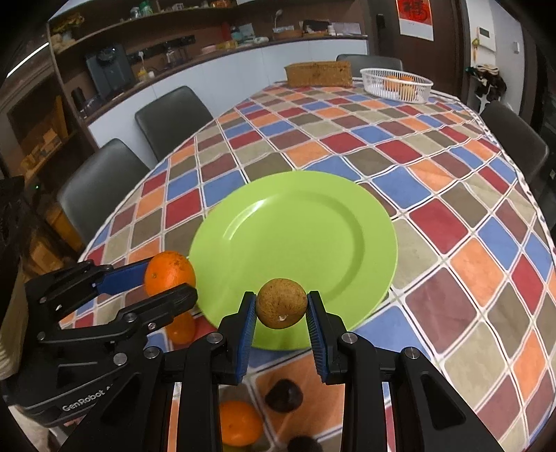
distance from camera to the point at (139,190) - 0.408 m.
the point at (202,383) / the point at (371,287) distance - 0.153 m.
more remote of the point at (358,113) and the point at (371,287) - The point at (358,113).
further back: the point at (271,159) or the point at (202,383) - The point at (271,159).
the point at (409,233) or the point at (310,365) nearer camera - The point at (310,365).
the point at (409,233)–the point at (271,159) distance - 0.251 m.
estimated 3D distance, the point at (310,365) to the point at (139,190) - 0.484 m.
